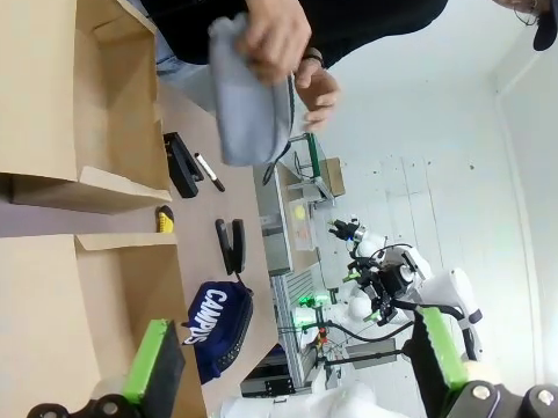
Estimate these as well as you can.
Input: Please tell me the depth of point [302, 248] as seen from the camera.
Output: 7.0 feet
Input: Depth comparison between point [436, 61] and point [79, 177]: which is farther?
Output: point [436, 61]
Input: How far off is point [521, 325] from whoever took this picture?
Output: 9.6 feet
Input: Which is the more distant of point [194, 386] and point [522, 74]?
Output: point [522, 74]
Input: What's the distance to point [306, 361] from the camera position?
Output: 6.9 feet
Input: Q: distance between point [302, 248] and point [521, 325]?
Output: 7.0 feet
